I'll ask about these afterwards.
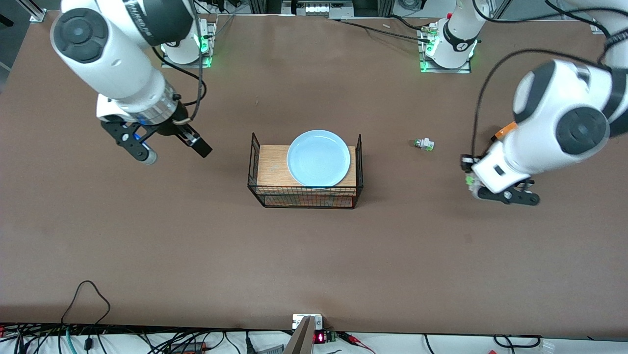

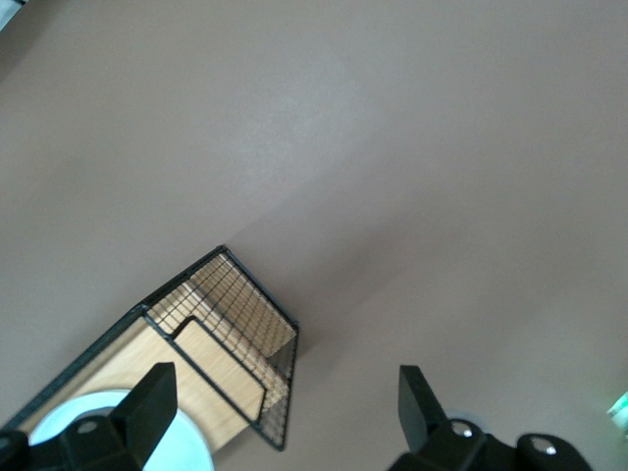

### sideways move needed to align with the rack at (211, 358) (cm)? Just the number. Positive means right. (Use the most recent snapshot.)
-9.1

